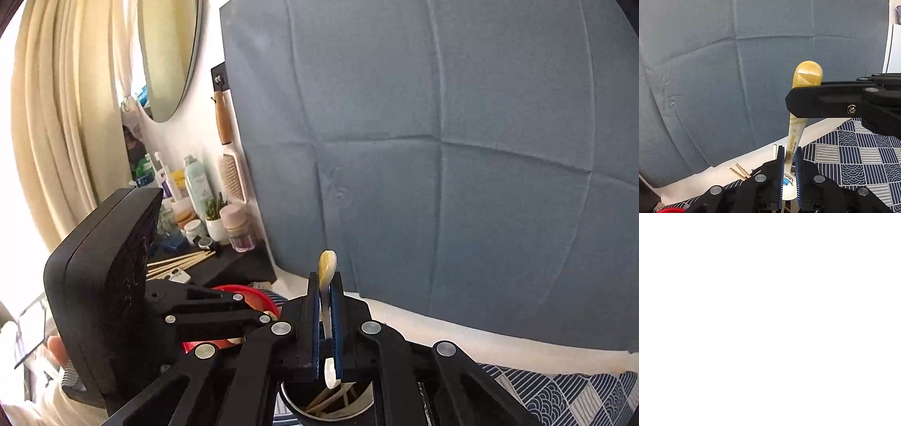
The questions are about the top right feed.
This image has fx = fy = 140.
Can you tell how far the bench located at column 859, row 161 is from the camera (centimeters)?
34 centimeters.
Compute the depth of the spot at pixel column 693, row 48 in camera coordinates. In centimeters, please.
23 centimeters.
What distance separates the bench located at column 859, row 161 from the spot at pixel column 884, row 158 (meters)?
0.10 meters.
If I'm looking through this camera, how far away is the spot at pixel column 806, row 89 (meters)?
0.07 meters.
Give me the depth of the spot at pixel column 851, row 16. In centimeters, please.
36 centimeters.
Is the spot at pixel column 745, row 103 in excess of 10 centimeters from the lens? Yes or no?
Yes.
